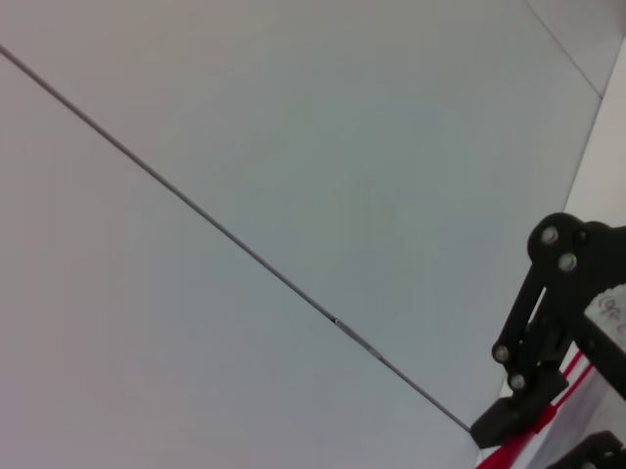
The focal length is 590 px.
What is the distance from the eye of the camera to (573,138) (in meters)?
0.615

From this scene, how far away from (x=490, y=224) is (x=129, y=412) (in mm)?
340

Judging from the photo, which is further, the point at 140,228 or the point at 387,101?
the point at 387,101

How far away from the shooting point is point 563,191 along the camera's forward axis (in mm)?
594

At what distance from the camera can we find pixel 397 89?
19.29 inches

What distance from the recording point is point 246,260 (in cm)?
39.7

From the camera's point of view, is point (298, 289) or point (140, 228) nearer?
point (140, 228)

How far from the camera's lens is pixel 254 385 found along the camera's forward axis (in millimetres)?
388

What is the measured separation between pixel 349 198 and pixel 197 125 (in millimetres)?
127

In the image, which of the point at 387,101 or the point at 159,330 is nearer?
the point at 159,330

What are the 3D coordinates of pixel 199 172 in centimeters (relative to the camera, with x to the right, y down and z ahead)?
(-7.0, -4.2, 38.7)

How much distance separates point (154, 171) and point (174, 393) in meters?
0.136

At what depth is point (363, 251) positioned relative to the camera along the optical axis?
449mm

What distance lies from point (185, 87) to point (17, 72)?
9.9 cm

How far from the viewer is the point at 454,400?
0.476 meters

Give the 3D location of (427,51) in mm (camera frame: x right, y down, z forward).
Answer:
(104, -160, 515)

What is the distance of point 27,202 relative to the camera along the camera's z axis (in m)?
0.333

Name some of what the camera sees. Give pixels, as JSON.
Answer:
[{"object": "red strip", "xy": [509, 452]}]
